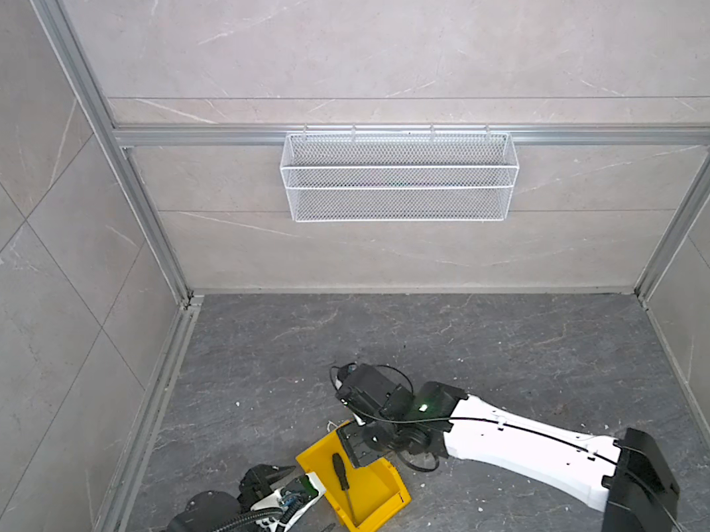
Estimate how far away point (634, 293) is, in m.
1.26
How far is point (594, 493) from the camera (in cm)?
47.6
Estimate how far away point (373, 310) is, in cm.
120.3
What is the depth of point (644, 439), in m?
0.49
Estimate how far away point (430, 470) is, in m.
0.68
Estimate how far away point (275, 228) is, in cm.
113.7
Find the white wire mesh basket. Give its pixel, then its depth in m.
(333, 174), 0.924 m
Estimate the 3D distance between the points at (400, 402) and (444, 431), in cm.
9.0
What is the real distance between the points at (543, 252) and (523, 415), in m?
0.43
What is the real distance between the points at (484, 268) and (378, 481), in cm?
60.0
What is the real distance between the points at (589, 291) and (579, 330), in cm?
16.4
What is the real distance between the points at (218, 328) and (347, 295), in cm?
32.4
